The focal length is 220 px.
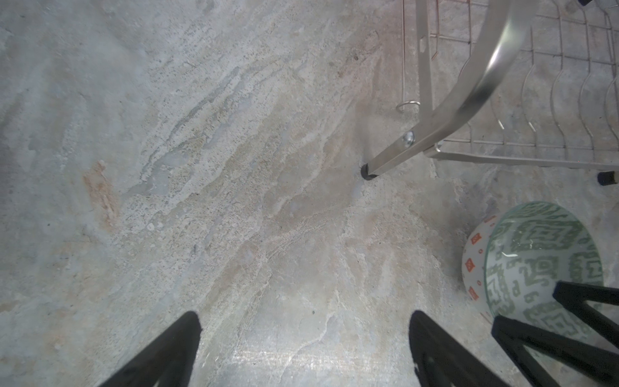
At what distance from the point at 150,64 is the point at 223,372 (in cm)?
26.7

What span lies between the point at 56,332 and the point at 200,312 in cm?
10.8

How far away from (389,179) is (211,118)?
0.609 feet

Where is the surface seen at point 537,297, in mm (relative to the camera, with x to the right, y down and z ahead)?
(232, 92, 215)

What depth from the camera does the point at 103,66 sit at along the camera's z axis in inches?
7.66

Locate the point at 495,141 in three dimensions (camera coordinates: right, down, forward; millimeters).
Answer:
(218, -61, 247)

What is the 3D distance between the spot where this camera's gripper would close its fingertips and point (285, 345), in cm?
12.8

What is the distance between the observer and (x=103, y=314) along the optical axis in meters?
0.178

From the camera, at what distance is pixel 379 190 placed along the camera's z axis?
8.81 inches

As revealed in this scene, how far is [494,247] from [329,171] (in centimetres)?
19.0

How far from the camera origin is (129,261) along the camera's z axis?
7.25 inches

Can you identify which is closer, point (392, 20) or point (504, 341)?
point (504, 341)

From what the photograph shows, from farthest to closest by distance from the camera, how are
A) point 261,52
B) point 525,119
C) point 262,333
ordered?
point 525,119 → point 261,52 → point 262,333

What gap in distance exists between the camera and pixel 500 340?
0.461 ft

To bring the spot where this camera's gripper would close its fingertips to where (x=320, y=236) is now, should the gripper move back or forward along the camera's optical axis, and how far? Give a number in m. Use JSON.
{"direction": "forward", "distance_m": 0.116}

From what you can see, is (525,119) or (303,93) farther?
(525,119)

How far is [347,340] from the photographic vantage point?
0.674 ft

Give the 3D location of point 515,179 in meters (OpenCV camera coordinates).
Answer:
(0.245, -0.021, 0.251)

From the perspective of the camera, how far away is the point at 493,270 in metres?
0.228

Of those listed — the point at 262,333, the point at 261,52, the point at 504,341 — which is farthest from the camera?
the point at 261,52

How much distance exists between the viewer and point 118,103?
194 mm

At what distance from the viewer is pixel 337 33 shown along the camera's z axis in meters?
0.233

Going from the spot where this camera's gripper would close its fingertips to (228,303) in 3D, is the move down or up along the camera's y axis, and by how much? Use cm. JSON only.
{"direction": "down", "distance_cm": 3.6}

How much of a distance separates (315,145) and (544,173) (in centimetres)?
27.8

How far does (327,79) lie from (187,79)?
13.7 cm

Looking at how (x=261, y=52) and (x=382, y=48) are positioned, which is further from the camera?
(x=382, y=48)

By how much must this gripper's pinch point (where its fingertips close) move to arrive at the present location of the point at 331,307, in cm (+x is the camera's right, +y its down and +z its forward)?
(2.6, 4.6, 11.2)
